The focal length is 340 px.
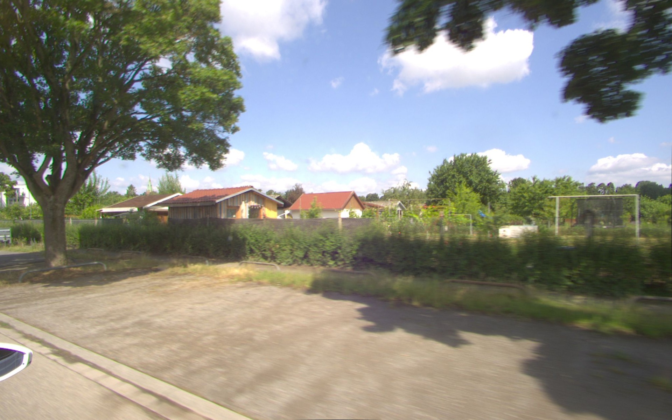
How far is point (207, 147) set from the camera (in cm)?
1119

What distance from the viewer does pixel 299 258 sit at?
10825 millimetres

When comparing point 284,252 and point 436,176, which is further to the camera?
point 436,176

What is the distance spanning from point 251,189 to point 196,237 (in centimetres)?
526

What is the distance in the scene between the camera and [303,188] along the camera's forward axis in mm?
67268

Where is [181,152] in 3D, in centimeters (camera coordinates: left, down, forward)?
(585, -231, 1295)

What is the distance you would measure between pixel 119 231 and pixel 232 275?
11180 millimetres

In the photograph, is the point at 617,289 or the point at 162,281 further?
the point at 162,281

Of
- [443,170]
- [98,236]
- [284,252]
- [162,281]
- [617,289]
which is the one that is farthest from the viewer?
[443,170]

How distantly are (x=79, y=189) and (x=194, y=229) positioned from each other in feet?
16.6

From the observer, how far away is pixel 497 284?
7.64 metres

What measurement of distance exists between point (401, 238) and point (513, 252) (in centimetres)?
268

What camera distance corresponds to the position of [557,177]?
1350 inches

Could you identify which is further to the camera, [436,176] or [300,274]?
[436,176]

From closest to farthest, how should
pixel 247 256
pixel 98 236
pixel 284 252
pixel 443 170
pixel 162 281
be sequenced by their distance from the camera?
pixel 162 281
pixel 284 252
pixel 247 256
pixel 98 236
pixel 443 170

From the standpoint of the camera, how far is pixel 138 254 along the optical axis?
12.7m

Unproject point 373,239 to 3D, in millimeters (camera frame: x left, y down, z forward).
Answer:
(-1017, 603, 9484)

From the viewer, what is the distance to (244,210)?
16393mm

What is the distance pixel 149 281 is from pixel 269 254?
4.06 meters

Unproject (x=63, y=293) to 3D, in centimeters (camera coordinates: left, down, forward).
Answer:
(555, 150, 699)

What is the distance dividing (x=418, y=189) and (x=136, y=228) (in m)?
28.2

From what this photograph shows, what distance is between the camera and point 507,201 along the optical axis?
43.6 m

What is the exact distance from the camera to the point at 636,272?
6.51 meters
